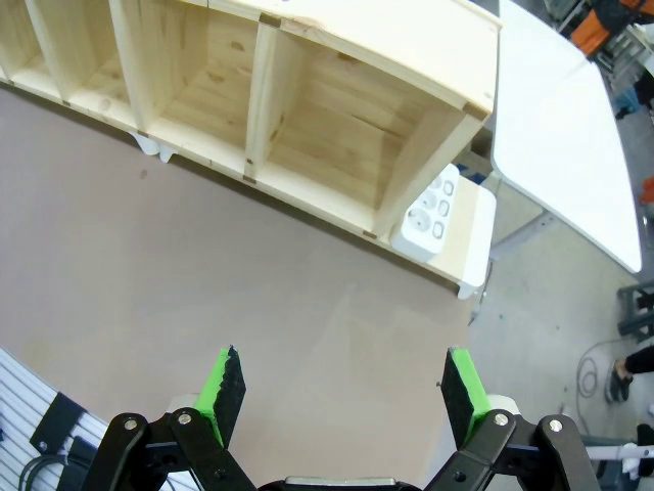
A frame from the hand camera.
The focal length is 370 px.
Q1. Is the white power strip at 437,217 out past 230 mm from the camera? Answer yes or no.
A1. yes

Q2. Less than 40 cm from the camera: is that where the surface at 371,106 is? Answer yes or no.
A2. no

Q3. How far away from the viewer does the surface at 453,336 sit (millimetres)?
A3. The surface at 453,336 sits about 575 mm away.

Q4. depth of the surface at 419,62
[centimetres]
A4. Close to 28.0 cm.

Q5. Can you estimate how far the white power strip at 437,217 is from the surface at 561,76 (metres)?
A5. Roughly 1.085 m.

